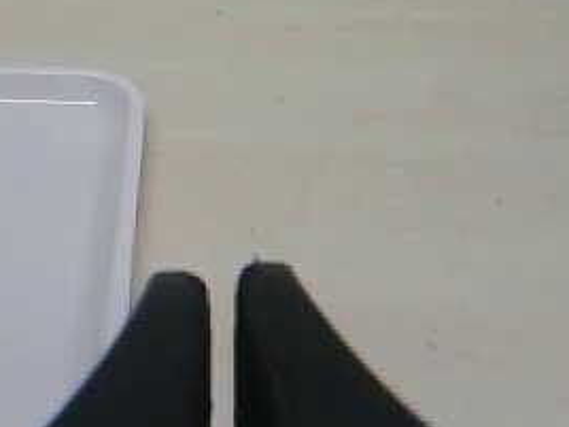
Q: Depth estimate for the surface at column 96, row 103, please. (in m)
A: Around 0.489 meters.
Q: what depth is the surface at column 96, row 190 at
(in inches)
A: Around 17.3 inches.
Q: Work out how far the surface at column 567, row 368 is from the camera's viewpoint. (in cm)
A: Around 38.4 centimeters.
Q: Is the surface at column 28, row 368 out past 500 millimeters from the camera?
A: No.
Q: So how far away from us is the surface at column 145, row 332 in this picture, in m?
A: Around 0.098 meters.
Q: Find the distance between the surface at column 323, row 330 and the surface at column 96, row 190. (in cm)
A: Around 35.0 centimeters.
